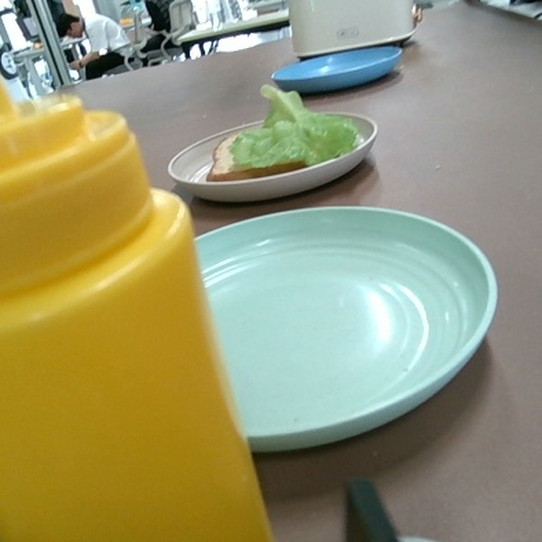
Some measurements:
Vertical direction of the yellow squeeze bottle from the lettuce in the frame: down
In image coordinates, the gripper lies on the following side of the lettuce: left.
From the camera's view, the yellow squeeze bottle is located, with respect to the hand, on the left.
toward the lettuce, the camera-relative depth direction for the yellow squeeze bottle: farther
